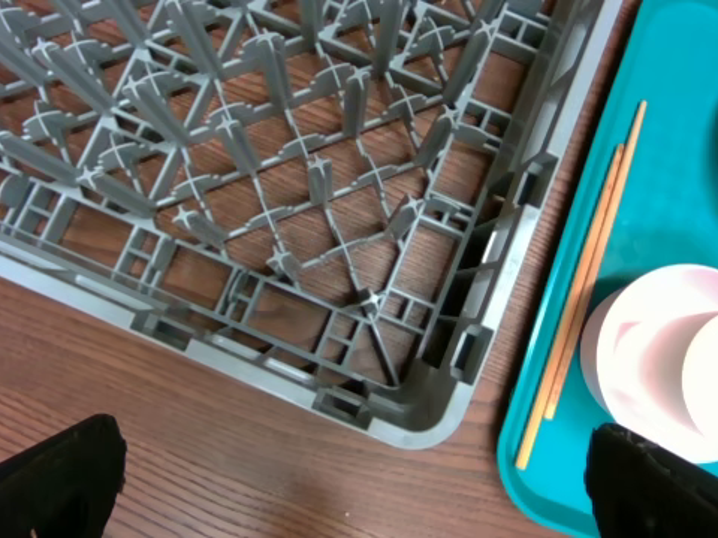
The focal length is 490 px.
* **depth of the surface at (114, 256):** 33 centimeters
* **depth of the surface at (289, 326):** 33 centimeters
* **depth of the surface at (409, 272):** 33 centimeters
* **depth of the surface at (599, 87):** 36 centimeters
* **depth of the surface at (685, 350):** 25 centimeters
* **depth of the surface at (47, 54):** 24 centimeters
